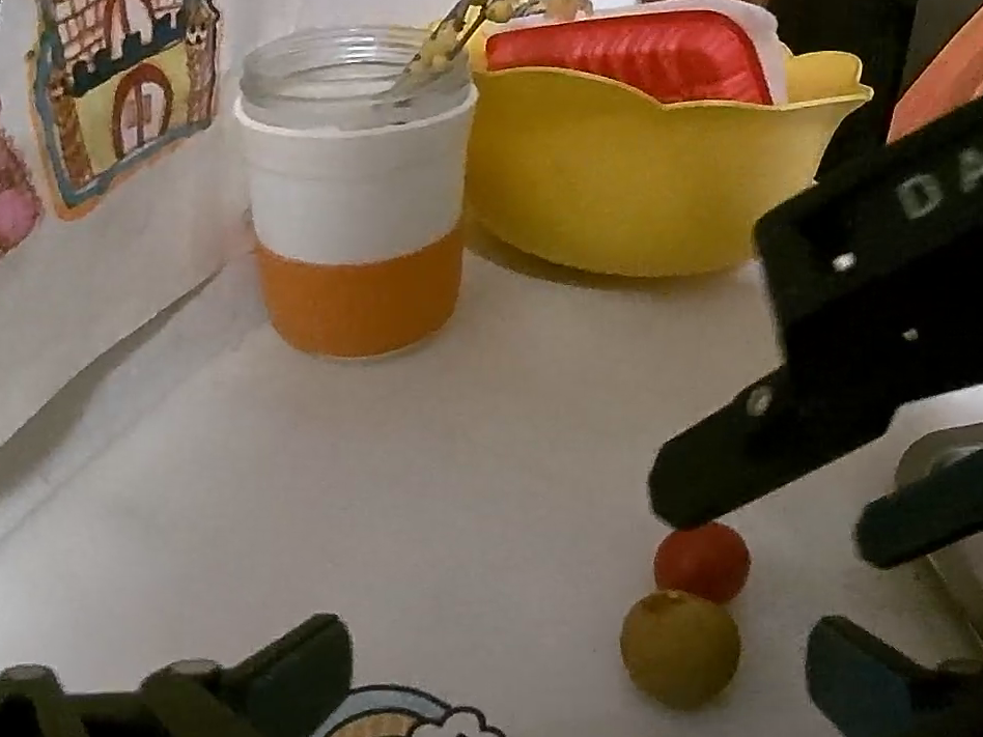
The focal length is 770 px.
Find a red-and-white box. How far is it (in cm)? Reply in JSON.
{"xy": [645, 54], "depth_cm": 27.8}
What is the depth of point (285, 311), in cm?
25.4
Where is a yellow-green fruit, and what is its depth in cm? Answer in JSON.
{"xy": [681, 645], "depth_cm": 16.3}
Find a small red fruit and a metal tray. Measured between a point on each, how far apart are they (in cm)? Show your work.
Small red fruit: at (702, 560), depth ≈ 18.7 cm
Metal tray: at (961, 565), depth ≈ 20.6 cm
Gap across the image ≈ 8.3 cm
Depth gap = 20.6 − 18.7 = 1.9 cm
Distance = √(gap across the image² + depth gap²) = √(8.3² + 1.9²) = 8.5 cm
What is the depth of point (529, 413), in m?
0.255
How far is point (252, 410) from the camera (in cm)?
24.0
